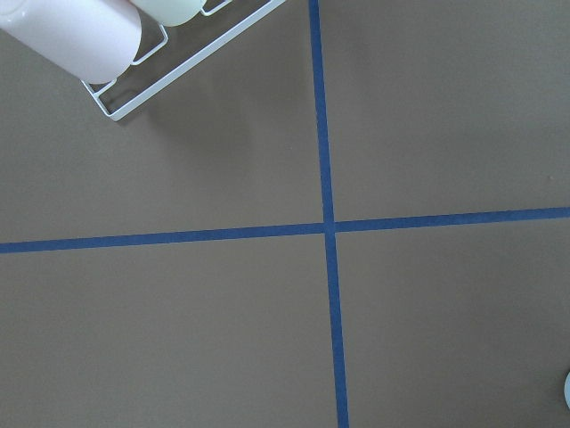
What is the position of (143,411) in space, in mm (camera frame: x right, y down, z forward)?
(-132, 182, 385)

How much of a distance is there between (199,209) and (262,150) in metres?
0.083

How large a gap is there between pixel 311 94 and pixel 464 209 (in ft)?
0.592

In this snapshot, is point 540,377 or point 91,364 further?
point 91,364

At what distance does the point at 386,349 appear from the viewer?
376 mm

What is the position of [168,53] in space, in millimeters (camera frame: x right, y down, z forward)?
(-116, -163, 412)

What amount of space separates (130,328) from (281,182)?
0.200m

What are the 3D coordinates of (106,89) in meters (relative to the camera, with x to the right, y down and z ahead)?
(-0.178, -0.126, 0.411)

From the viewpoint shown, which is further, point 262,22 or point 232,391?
point 262,22

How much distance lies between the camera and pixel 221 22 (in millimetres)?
410

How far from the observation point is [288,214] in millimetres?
393

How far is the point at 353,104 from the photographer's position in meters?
0.398

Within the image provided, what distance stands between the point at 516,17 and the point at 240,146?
0.960 feet

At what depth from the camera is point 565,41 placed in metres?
0.391

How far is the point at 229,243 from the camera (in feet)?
1.292

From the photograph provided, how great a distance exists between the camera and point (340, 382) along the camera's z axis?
1.234 ft

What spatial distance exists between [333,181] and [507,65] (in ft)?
0.652

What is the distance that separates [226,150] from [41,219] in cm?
19.6

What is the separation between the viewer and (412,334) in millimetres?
376

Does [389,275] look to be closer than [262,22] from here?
Yes

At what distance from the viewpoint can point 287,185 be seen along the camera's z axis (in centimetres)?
39.5
